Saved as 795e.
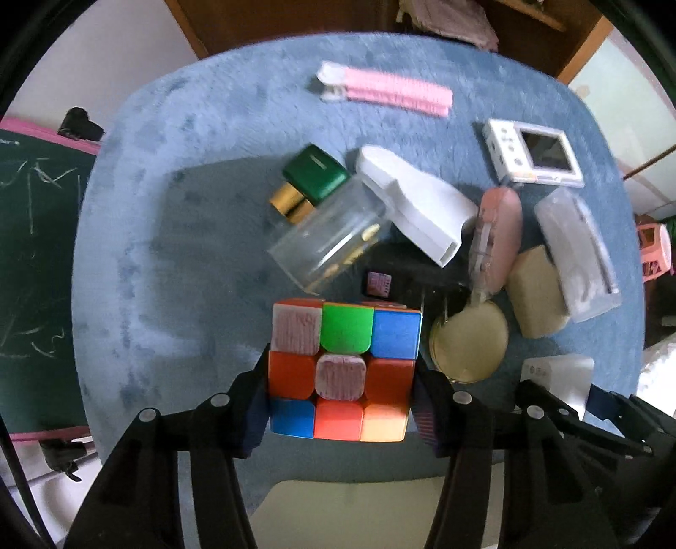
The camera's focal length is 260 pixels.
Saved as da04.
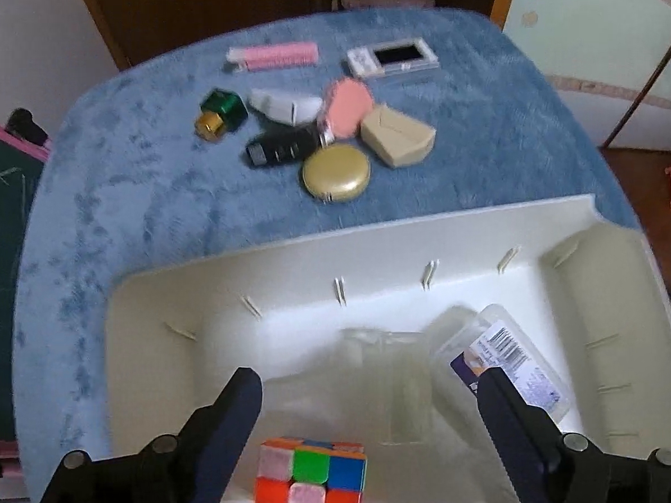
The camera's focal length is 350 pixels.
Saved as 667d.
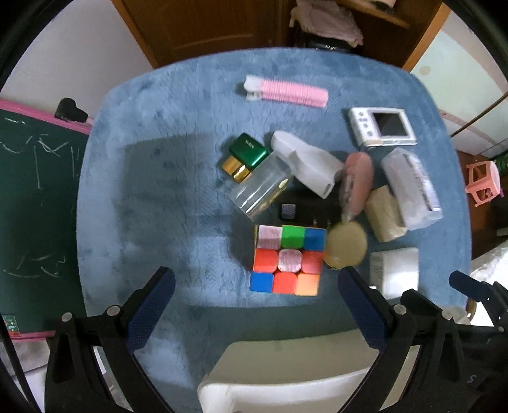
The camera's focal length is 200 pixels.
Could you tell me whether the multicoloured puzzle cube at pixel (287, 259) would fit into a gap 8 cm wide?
Yes.
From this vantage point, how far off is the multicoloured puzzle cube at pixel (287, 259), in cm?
14.3 cm.
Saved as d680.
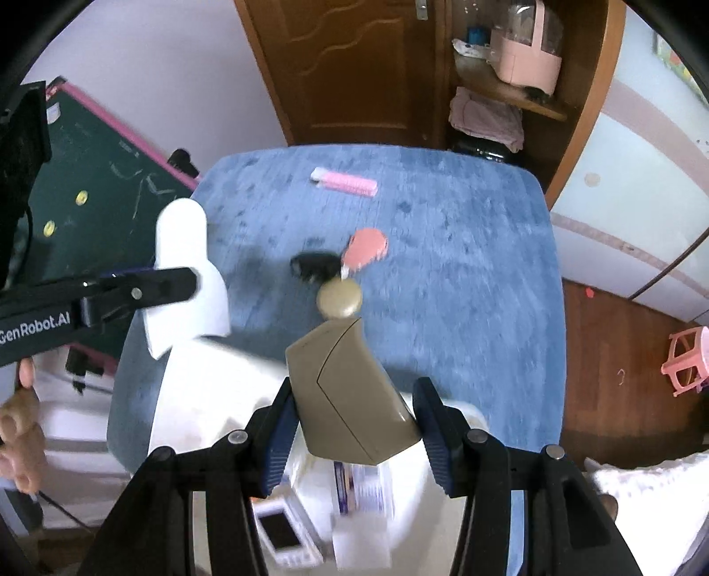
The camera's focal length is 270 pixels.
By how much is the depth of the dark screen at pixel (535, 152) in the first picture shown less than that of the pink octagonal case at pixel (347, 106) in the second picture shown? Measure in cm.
12.9 cm.
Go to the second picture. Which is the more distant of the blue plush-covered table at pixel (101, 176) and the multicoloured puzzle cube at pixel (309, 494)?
The blue plush-covered table.
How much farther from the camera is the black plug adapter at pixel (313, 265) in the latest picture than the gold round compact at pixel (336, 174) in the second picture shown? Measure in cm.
6.0 cm.
